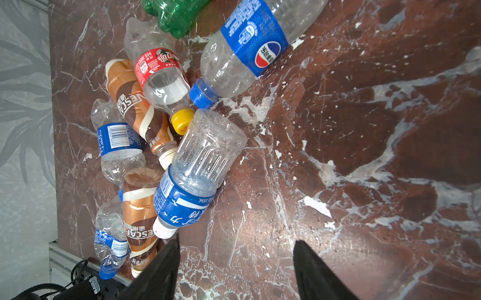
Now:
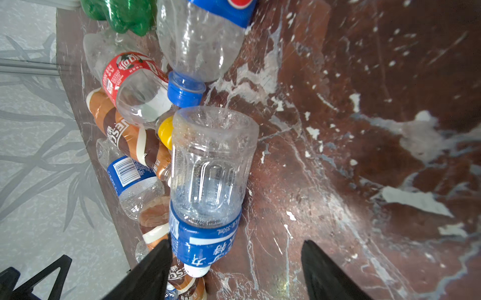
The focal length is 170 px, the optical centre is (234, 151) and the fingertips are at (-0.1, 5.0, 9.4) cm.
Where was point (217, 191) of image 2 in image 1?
[210, 171]
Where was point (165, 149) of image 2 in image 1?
[165, 131]
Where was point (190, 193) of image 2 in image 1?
[193, 165]
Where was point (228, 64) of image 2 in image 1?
[239, 92]
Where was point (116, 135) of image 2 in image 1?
[128, 104]
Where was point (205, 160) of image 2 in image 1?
[212, 147]
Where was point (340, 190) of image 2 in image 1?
[283, 193]
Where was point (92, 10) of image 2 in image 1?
[149, 6]
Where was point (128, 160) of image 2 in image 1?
[123, 127]
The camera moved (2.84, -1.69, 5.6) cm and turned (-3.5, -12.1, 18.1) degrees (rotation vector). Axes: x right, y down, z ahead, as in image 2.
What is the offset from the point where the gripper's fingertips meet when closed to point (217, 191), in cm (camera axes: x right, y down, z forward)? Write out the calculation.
Match in image 1: (210, 171)
Lens distortion: small
With the camera's turn undone = (210, 171) rotated by (3.5, 12.1, -18.1) degrees = (251, 161)
Shift in x = 251 - 217 = 34 px
Pixels from centre = 251 - 234 = 17 px
Depth = (focal length × move right - pixels from centre × move ahead) / shift = (170 × 2.84 - 17 × 5.6) / 34 = (482.8 - 95.2) / 34 = 387.6 / 34 = 11.4 cm
Right of the camera ≈ -1.1 cm
Down from the camera ≈ 2.5 cm
From the fingertips = (right, down, depth) - fingertips = (-1.1, 2.5, 11.4) - (-0.1, 5.0, 9.4) = (-1.0, -2.5, 2.0) cm
Would closing now pinch that exact spot? no
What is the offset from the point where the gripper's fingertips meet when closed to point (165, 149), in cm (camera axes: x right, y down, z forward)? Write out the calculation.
Match in image 1: (165, 131)
Lens distortion: small
With the camera's turn undone = (165, 131) rotated by (3.5, 12.1, -18.1) degrees = (199, 138)
Shift in x = 199 - 165 = 34 px
Pixels from centre = 199 - 234 = -35 px
Depth = (focal length × move right - pixels from centre × move ahead) / shift = (170 × 2.84 - (-35) × 5.6) / 34 = (482.8 - (-196)) / 34 = 678.8 / 34 = 20.0 cm
Right of the camera = (x - centre x) × depth / focal length = (165 - 234) × 20.0 / 170 = -8.1 cm
Down from the camera = (y - centre y) × depth / focal length = (149 - 151) × 20.0 / 170 = -0.2 cm
From the fingertips = (right, down, depth) - fingertips = (-8.1, -0.2, 20.0) - (-0.1, 5.0, 9.4) = (-8.0, -5.2, 10.6) cm
Would closing now pinch that exact spot? no
